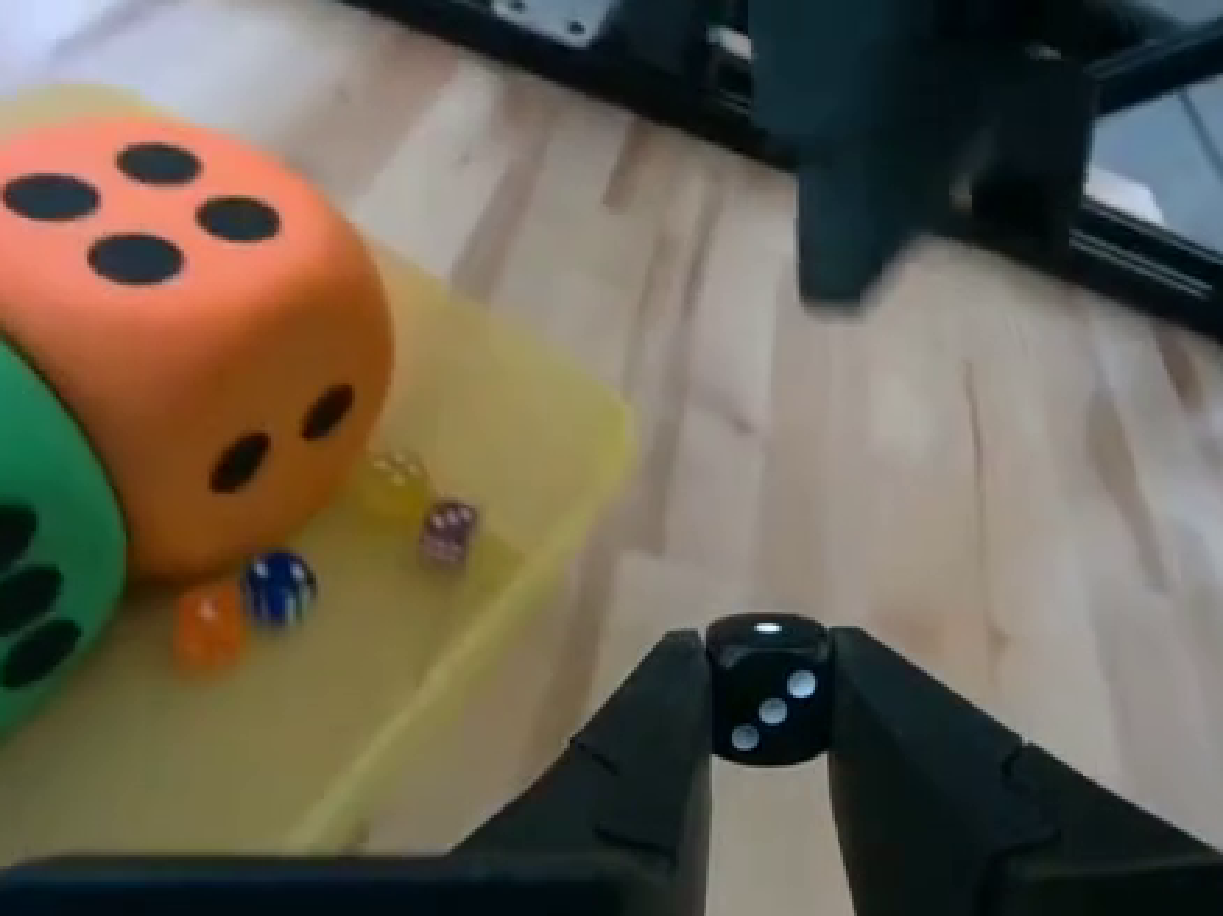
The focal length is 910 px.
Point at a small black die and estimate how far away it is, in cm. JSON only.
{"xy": [766, 646], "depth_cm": 9.8}
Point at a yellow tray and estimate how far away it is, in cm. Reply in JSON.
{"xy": [163, 763], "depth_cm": 20.0}
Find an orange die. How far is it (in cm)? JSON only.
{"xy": [152, 255], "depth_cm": 18.6}
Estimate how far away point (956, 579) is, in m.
0.324
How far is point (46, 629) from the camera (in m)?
0.182
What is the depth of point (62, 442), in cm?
16.8
